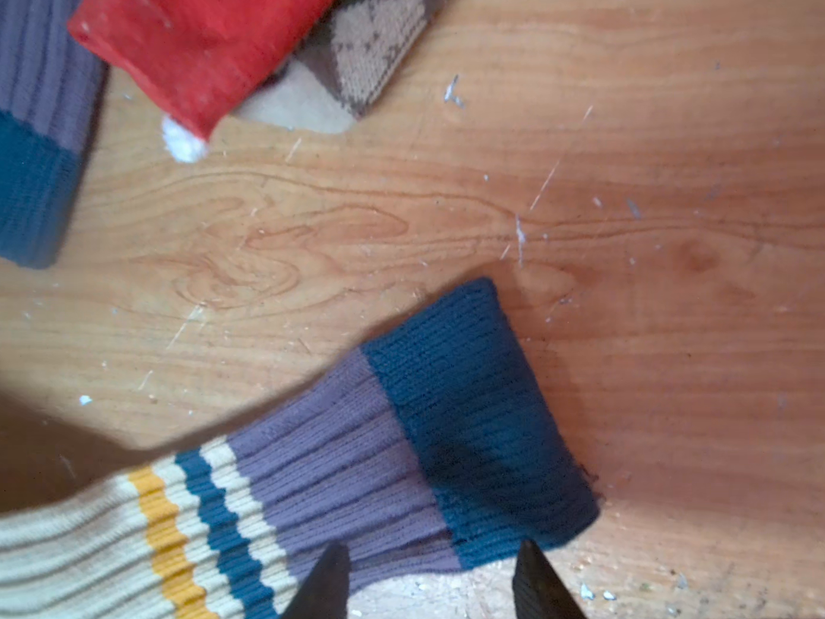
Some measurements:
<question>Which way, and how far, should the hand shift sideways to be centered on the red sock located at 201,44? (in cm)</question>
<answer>6.0 left</answer>
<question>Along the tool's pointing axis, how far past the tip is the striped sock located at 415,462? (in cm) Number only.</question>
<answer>3.1</answer>
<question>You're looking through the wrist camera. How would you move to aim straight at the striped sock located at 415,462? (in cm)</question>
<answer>0.6 left, 0.2 up</answer>
